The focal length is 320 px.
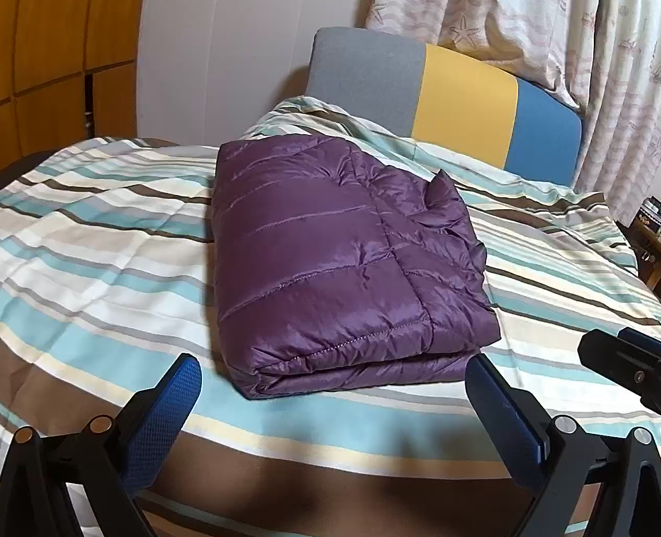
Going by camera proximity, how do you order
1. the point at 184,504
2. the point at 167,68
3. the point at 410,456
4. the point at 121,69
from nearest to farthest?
the point at 184,504, the point at 410,456, the point at 121,69, the point at 167,68

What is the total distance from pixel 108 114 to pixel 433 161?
1.374m

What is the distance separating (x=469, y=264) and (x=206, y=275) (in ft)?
0.815

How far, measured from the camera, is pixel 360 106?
0.942m

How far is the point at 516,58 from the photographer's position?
85.1 centimetres

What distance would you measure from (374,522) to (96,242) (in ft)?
1.293

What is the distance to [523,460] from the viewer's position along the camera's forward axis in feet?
0.206

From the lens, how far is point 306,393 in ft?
0.727

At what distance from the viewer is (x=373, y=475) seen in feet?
0.589

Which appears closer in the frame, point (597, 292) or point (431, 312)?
point (431, 312)

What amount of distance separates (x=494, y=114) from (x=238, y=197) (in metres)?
1.032

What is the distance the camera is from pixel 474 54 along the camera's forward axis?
92.5cm

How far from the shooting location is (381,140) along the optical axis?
919 millimetres

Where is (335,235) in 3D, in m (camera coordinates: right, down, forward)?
(0.004, -0.024, 0.238)

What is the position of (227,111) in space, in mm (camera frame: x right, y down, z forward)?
(-471, -714, 1288)

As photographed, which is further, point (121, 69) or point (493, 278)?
point (121, 69)

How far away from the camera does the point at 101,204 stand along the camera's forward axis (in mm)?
366

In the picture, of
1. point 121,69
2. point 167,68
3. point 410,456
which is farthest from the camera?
point 167,68

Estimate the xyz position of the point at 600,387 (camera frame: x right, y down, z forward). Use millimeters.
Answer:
(323, 143, 263)

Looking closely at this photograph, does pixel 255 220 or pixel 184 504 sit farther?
pixel 255 220

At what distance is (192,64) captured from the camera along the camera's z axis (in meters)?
1.150

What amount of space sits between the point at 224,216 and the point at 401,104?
875mm

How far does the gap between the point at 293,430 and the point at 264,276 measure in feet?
0.349
